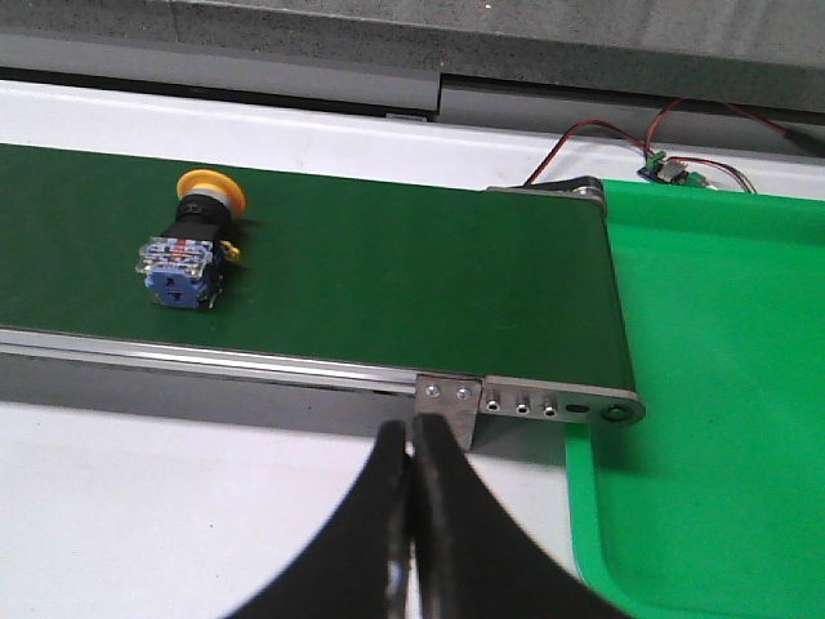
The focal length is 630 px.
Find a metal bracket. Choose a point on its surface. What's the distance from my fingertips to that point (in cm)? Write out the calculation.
Where the fingertips would meet: pixel (421, 467), depth ≈ 11.7 cm
Metal bracket: pixel (451, 396), depth ≈ 32.0 cm
Ahead = object depth - fingertip depth = 32.0 - 11.7 = 20.3 cm
Right of the fingertips ≈ 1.7 cm
Down from the fingertips ≈ 1.9 cm
Straight-line distance = sqrt(ahead^2 + right^2 + down^2) = sqrt(20.3^2 + 1.7^2 + 1.9^2) = 20.5 cm
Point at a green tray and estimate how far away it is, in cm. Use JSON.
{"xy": [698, 503], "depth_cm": 33.5}
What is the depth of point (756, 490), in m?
0.339
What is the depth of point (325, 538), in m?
0.076
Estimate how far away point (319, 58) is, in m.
0.499
